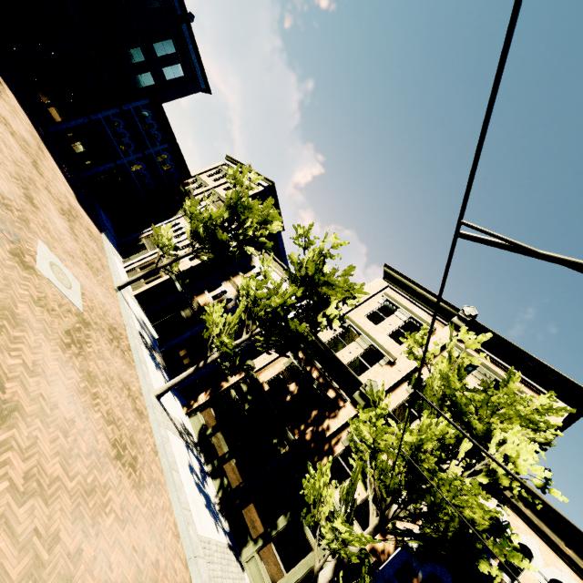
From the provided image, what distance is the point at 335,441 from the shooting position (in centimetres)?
1304

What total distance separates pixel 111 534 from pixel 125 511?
2.58ft

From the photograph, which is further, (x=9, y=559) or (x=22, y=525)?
(x=22, y=525)

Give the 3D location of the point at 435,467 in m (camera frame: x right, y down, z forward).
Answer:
(3.61, 4.41, 7.29)

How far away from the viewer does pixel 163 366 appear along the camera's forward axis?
16.2m

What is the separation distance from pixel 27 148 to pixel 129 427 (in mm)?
15955

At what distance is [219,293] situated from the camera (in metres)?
20.5

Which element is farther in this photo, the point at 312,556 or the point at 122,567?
the point at 312,556

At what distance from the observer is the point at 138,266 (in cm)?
2172

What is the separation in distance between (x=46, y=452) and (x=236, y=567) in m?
8.65

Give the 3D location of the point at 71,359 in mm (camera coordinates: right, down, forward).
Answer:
(-5687, 1754, 7535)

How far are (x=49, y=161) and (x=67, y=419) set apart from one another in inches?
769

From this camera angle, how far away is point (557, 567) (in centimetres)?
887

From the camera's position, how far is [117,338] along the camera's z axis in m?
12.0

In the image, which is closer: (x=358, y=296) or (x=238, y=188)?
(x=358, y=296)

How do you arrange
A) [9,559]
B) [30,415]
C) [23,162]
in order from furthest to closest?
[23,162], [30,415], [9,559]

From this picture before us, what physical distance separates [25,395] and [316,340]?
12830 millimetres

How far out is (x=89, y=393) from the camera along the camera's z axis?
7441 millimetres

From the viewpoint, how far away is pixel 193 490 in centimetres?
1014

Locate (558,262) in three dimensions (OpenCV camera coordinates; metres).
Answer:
(1.42, -0.15, 1.55)

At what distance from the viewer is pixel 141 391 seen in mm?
11180

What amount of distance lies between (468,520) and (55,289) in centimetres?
1269

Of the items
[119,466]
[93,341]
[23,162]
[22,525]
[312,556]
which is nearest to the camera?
[22,525]
